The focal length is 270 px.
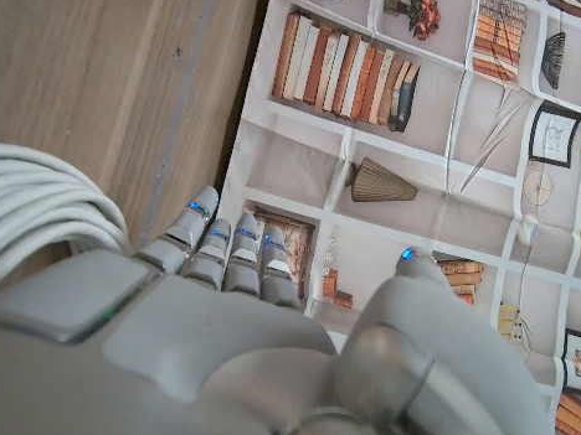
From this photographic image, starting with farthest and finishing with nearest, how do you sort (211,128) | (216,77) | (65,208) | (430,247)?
(430,247) → (211,128) → (216,77) → (65,208)

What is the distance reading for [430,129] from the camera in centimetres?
51.8

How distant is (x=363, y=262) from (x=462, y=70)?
1.287 feet

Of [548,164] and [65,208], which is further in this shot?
[548,164]

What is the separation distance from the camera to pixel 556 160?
0.543 m

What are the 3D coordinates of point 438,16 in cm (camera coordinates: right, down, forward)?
(28.8, -36.0, 53.8)

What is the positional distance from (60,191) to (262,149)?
0.373m

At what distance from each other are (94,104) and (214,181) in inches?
12.47

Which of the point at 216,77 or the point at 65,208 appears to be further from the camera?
the point at 216,77

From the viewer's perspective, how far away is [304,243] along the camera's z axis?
0.488 m

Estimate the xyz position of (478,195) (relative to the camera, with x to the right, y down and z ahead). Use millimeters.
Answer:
(357, -39, 515)

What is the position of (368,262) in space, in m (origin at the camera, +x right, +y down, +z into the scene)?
(0.142, 0.076, 0.498)

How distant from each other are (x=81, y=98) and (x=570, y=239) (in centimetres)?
77.2

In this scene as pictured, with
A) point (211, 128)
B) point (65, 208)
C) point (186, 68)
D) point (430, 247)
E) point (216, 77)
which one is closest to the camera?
point (65, 208)

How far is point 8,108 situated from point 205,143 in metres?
0.278

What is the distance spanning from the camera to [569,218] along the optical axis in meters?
0.534

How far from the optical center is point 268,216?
0.480m

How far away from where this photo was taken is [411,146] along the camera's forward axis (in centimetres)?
51.1

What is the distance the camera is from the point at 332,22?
0.495 metres

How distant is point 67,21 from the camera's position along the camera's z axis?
0.415 ft

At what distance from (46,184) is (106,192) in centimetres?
6.9

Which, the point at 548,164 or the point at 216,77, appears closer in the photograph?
the point at 216,77

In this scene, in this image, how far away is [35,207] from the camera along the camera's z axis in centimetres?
10.9
